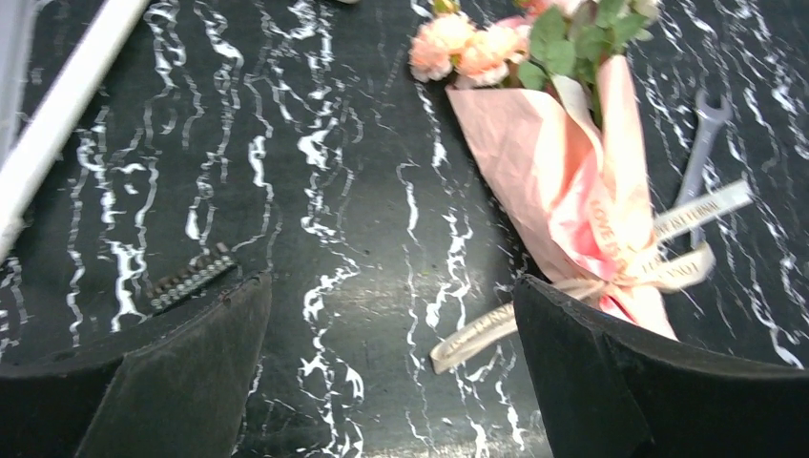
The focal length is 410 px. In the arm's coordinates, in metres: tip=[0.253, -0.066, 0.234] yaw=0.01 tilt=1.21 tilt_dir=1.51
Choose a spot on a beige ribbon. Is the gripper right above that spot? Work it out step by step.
Beige ribbon: pixel (650, 271)
Spot straight below the gripper: (349, 334)
Gap right in the image ≈ 0.246 m
Gap up in the image ≈ 0.049 m
Image right, in the arm's axes = (cos(yaw), sin(yaw)) = (cos(0.01), sin(0.01)) = (1.000, 0.010)
Image up, in the arm's axes = (-sin(yaw), cos(yaw)) = (-0.010, 1.000)
Move = gap right × image right + gap up × image up = 0.246 × (1.000, 0.010) + 0.049 × (-0.010, 1.000) = (0.246, 0.051) m
Goal = tip + move = (0.253, -0.066) + (0.246, 0.051) = (0.499, -0.015) m
Distance to move = √(0.246² + 0.051²) = 0.251 m
Lined up (within 0.02 m)? 0.251 ≥ 0.02, so no
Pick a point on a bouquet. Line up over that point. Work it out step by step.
Bouquet: pixel (534, 71)
Spot straight below the gripper: (349, 334)
Gap right in the image ≈ 0.173 m
Gap up in the image ≈ 0.254 m
Image right, in the arm's axes = (cos(yaw), sin(yaw)) = (cos(0.01), sin(0.01)) = (1.000, 0.010)
Image up, in the arm's axes = (-sin(yaw), cos(yaw)) = (-0.010, 1.000)
Move = gap right × image right + gap up × image up = 0.173 × (1.000, 0.010) + 0.254 × (-0.010, 1.000) = (0.170, 0.256) m
Goal = tip + move = (0.253, -0.066) + (0.170, 0.256) = (0.423, 0.190) m
Distance to move = √(0.170² + 0.256²) = 0.307 m
Lined up before the move (within 0.02 m)? 0.307 ≥ 0.02, so no
